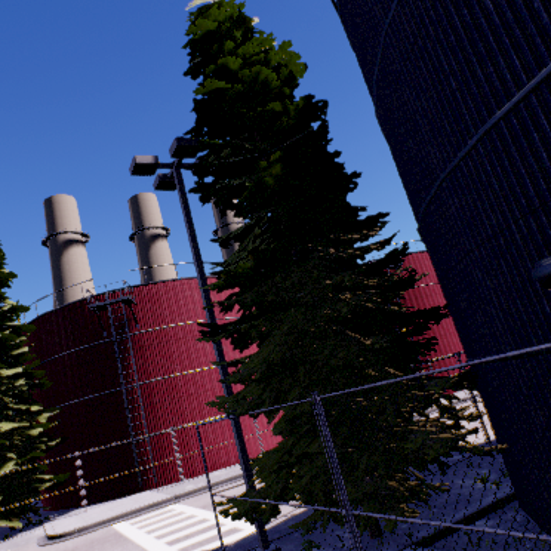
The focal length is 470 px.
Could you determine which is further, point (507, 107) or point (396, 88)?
point (396, 88)

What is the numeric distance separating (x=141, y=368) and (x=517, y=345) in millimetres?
25010

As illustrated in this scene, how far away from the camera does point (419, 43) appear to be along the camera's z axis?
26.1ft

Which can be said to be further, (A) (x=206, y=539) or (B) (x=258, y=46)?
(A) (x=206, y=539)

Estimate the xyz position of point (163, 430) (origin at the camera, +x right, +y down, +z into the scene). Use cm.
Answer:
(-642, 880, 2664)

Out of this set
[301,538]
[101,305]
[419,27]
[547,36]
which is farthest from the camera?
[101,305]

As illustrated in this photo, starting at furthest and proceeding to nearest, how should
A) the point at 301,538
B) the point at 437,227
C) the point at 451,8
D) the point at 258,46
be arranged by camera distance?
the point at 258,46, the point at 301,538, the point at 437,227, the point at 451,8

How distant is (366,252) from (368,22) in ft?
16.6

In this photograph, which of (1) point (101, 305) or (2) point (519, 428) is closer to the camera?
(2) point (519, 428)

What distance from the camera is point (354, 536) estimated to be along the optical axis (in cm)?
661

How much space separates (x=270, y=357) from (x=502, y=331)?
4549 millimetres

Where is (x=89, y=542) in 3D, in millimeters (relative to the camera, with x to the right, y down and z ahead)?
(-6937, 9921, 17243)

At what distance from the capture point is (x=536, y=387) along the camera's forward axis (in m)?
7.10

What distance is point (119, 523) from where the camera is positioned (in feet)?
64.4

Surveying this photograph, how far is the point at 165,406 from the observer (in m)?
28.4

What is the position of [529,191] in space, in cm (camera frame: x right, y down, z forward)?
(329, -109, 635)

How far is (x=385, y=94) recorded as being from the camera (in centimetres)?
998

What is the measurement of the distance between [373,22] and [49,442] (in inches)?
1046

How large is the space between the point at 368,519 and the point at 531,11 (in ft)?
28.0

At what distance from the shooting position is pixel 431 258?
10.6 meters

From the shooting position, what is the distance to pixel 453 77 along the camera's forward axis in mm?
7282

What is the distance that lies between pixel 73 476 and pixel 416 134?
93.3ft

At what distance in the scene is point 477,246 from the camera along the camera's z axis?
25.3 ft
